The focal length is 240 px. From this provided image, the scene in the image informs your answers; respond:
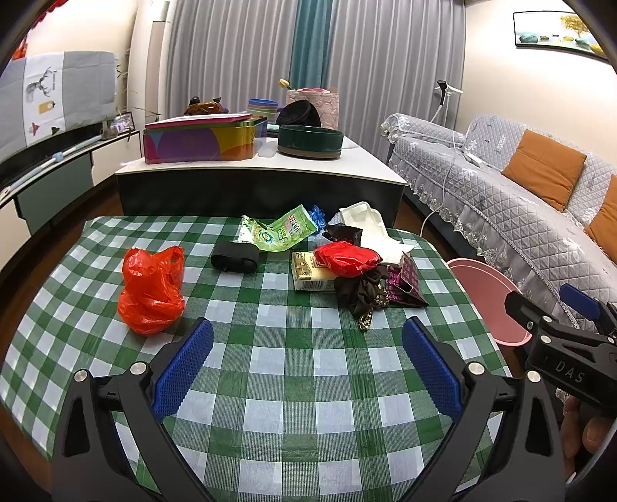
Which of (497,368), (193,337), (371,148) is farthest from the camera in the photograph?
(371,148)

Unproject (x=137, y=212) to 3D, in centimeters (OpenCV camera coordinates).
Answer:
(-36.3, -8.3, 40.3)

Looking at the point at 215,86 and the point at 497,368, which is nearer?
the point at 497,368

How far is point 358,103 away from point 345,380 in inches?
91.12

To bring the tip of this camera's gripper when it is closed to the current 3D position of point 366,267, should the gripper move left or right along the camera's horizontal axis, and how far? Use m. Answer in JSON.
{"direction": "right", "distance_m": 0.063}

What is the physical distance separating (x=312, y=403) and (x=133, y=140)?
1.95 m

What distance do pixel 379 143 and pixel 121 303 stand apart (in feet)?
7.93

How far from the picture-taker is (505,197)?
60.4 cm

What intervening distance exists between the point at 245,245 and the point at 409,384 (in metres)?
0.25

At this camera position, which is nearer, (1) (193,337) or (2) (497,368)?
(1) (193,337)

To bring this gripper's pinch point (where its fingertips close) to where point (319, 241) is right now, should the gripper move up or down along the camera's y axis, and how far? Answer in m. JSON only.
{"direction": "up", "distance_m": 0.052}

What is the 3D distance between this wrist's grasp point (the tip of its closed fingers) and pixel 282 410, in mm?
108

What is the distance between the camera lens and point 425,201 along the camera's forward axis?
1163 millimetres

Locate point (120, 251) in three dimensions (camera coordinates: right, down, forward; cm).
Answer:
(-31.3, -0.1, 30.5)

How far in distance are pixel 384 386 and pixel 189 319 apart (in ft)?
0.71

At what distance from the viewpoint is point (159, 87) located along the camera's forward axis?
1.29 metres

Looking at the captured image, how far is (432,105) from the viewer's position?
1821 millimetres

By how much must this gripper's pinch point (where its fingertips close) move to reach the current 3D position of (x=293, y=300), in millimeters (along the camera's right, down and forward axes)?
(-18, 23, 147)

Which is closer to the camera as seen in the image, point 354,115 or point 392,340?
point 392,340

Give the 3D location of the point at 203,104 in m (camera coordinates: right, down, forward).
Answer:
(-0.257, -0.359, 0.455)

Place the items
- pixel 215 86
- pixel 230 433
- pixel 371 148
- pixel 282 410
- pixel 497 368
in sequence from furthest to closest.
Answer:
pixel 371 148 > pixel 215 86 > pixel 497 368 > pixel 282 410 > pixel 230 433

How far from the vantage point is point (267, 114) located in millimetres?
776

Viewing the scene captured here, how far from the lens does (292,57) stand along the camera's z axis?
157.5 centimetres

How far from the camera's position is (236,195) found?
403mm

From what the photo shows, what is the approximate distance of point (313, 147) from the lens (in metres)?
0.44

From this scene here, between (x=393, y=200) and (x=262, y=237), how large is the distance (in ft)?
0.83

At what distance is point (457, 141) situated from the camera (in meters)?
1.53
